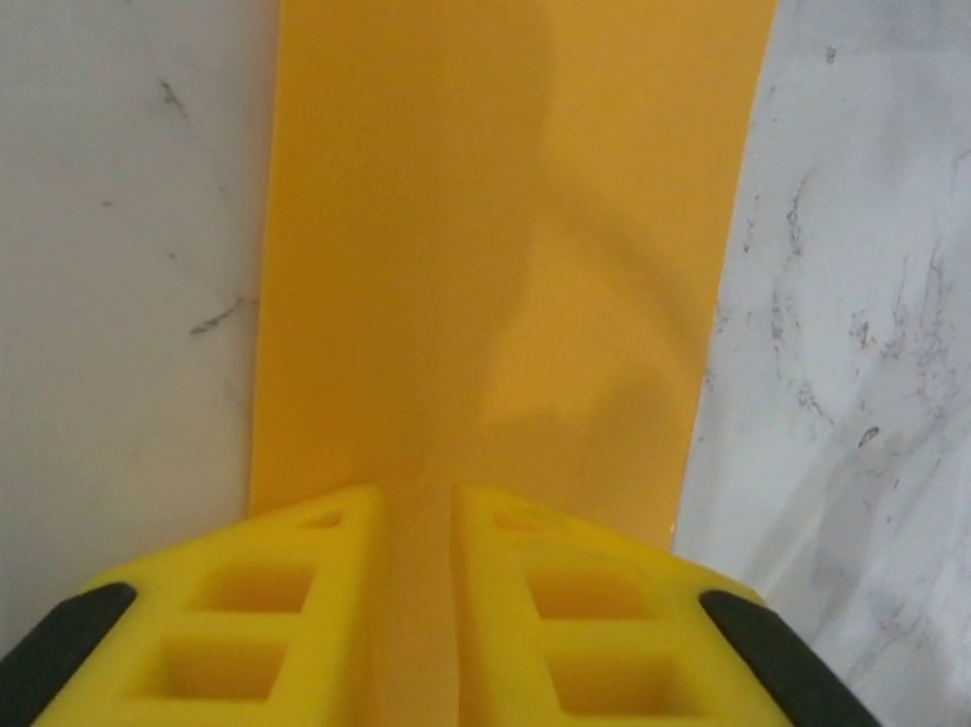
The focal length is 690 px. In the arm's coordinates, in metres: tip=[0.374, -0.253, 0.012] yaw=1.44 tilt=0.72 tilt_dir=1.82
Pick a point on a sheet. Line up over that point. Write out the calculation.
Sheet: pixel (501, 203)
Going straight down, the gripper lands at: (415, 516)
Offset right in the image ≈ 0.014 m
Offset up in the image ≈ 0.043 m
Image right, in the arm's axes = (cos(yaw), sin(yaw)) = (cos(1.44), sin(1.44)) = (0.130, 0.991)
Image up, in the arm's axes = (-sin(yaw), cos(yaw)) = (-0.991, 0.130)
Move = offset right · image right + offset up · image up = 0.014 · (0.130, 0.991) + 0.043 · (-0.991, 0.130) = (-0.041, 0.019) m
Target = tip + move = (0.374, -0.253) + (-0.041, 0.019) = (0.333, -0.234) m
Distance to move = √((-0.041)² + 0.019²) = 0.045 m
Lined up before moving (within 0.02 m)? 0.045 ≥ 0.02, so no
